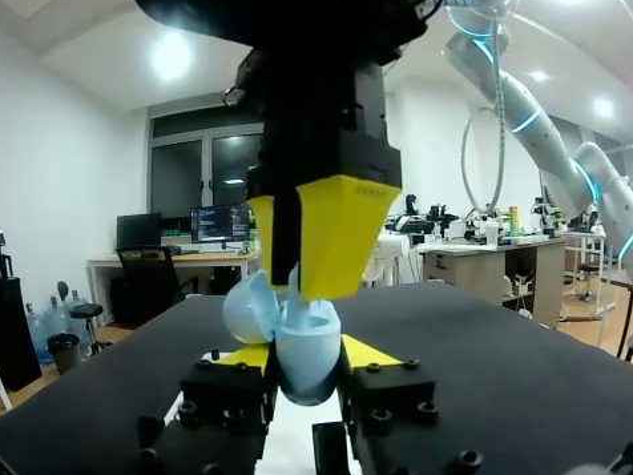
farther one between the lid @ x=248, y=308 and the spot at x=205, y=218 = spot at x=205, y=218
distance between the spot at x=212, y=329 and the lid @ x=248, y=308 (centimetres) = 41
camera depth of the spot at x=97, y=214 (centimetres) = 210
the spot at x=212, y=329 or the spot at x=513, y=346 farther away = spot at x=212, y=329
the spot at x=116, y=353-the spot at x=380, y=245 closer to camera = spot at x=116, y=353
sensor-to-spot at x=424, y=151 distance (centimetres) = 269
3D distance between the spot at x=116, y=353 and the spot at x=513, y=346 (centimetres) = 55
